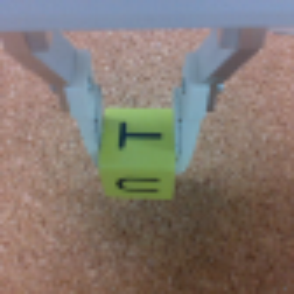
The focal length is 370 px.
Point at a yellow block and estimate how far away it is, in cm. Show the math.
Pixel: (138, 155)
Endpoints: (99, 154), (173, 154)
Size in pixels = 173 - 99 = 74 px
Physical size ≈ 3.7 cm
Distance = focal length * physical size / size in pixels = 370 * 3.7 / 74 = 18.5 cm
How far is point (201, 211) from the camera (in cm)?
22.3
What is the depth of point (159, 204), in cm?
22.7
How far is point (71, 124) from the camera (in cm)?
26.6
